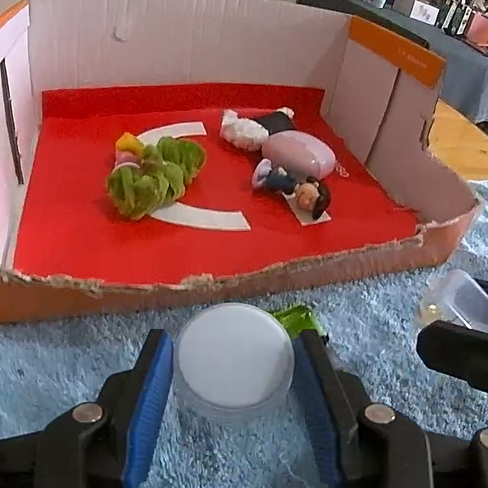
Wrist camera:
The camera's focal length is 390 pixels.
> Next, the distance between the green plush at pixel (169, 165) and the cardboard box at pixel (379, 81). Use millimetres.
About 185 millimetres, straight-line.
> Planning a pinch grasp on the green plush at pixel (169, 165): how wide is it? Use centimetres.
I'd estimate 3.4 centimetres.
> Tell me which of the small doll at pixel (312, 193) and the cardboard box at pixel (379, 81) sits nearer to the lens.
The small doll is nearer the lens.
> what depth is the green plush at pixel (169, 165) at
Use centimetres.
Estimated at 22.6 centimetres.
